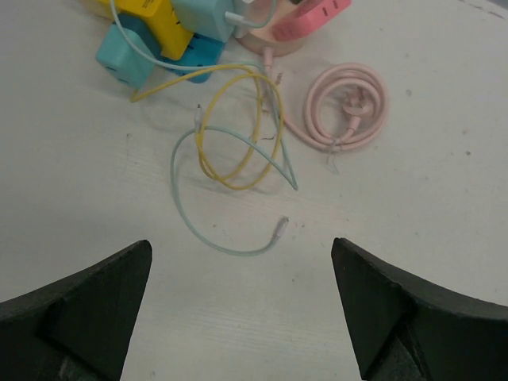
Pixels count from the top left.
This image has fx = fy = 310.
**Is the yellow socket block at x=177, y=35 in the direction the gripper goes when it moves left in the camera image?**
Yes.

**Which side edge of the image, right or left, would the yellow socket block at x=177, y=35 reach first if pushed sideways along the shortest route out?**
Left.

